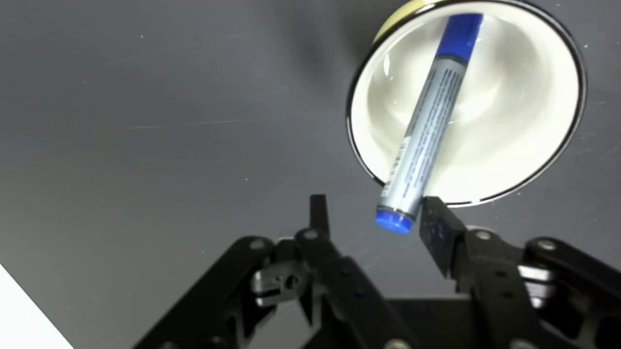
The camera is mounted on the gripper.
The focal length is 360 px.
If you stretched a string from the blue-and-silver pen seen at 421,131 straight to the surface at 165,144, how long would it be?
Approx. 232 millimetres.
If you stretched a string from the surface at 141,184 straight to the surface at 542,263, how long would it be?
Approx. 326 millimetres.
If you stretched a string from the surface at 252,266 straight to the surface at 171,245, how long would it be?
Approx. 304 millimetres.
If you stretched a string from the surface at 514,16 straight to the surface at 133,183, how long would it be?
Approx. 329 millimetres.
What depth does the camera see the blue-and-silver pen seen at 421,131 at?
Approx. 154 millimetres.
